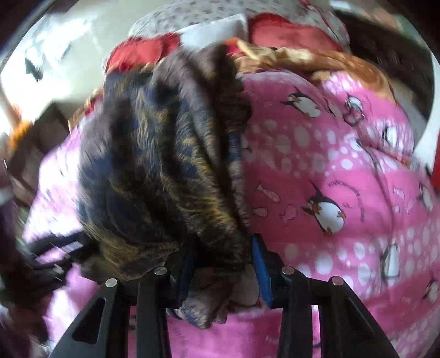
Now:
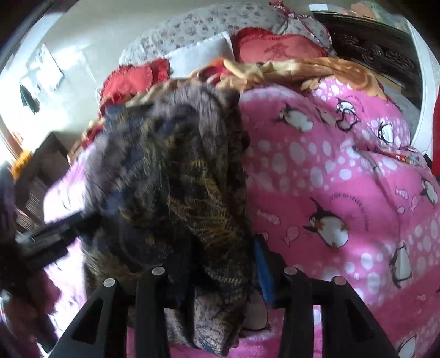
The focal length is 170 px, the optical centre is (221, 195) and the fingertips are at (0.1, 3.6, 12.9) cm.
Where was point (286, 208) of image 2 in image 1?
[286, 187]
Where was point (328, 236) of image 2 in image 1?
[323, 221]
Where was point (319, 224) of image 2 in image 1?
[317, 207]
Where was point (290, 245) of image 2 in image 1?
[287, 224]
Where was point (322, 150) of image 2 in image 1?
[327, 138]
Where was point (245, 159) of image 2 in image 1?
[250, 135]
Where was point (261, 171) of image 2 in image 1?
[265, 148]
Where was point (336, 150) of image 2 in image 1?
[340, 140]
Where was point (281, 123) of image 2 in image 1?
[289, 107]
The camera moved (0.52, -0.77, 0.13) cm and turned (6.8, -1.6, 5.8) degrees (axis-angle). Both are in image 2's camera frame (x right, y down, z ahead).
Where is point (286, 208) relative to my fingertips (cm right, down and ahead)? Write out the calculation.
Match in image 1: (286, 187)
Lens distortion: small
With the camera's turn undone = (286, 187) rotated by (-6.8, 1.6, -5.8) degrees = (291, 200)
Shift in y = 200 - 208 = -8 px, too small to triangulate
Depth by eye: about 14.8 cm
Right of the camera: about 6.0 cm
Down from the camera: about 1.2 cm
From the fingertips = (right, down, depth) - fingertips = (6.0, 1.2, 14.8) - (0.1, 3.6, 12.9) = (5.9, -2.4, 1.9) cm
Between the fingers? no
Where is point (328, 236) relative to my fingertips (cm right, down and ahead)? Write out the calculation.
Match in image 1: (323, 221)
Lens distortion: too large to triangulate
Depth by eye: about 13.5 cm
Right of the camera: about 10.2 cm
Down from the camera: about 4.0 cm
From the fingertips = (right, down, depth) - fingertips = (10.2, 4.0, 13.5) - (0.1, 3.6, 12.9) = (10.1, 0.4, 0.6) cm
Between the fingers? no
